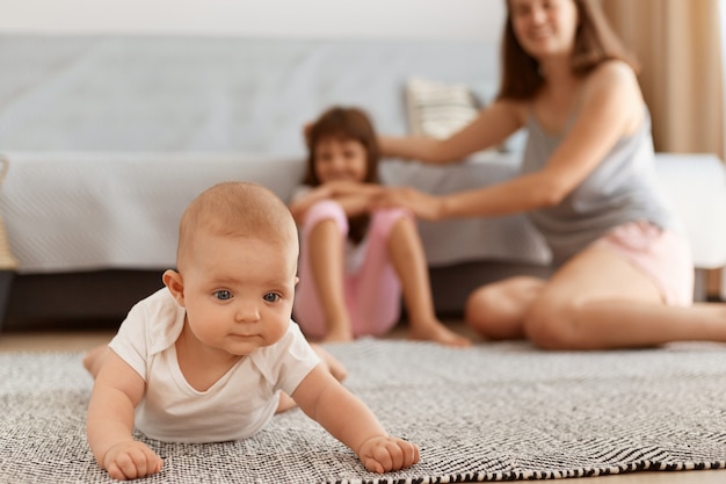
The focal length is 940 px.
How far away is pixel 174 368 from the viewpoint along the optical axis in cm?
97

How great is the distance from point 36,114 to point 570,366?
213cm

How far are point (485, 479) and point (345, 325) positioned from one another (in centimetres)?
107

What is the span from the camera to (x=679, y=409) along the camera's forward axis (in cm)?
117

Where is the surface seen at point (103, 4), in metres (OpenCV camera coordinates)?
(-0.95, -0.88, 3.46)

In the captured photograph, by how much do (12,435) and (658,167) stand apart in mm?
1762

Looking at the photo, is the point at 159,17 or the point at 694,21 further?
the point at 159,17

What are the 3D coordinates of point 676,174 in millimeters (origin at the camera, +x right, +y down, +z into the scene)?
(776, -166, 2324)

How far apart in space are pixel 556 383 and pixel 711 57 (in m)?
1.80

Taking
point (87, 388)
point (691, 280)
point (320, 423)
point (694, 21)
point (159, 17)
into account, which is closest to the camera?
point (320, 423)

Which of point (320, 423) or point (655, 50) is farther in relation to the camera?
point (655, 50)

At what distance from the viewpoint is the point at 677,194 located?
231 cm

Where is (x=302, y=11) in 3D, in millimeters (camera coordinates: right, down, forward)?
(-234, -888, 3615)

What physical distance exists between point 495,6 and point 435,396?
9.08 ft

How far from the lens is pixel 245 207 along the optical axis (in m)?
0.89

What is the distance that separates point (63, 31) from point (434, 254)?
6.13 ft

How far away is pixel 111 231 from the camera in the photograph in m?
2.13

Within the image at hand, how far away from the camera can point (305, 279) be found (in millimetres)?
2107

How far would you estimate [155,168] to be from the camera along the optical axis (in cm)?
216

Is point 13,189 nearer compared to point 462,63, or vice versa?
point 13,189

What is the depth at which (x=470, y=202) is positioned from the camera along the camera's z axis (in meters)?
2.03

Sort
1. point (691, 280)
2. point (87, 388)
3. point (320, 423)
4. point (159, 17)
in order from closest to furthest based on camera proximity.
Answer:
point (320, 423) < point (87, 388) < point (691, 280) < point (159, 17)

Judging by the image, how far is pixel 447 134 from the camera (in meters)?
3.07
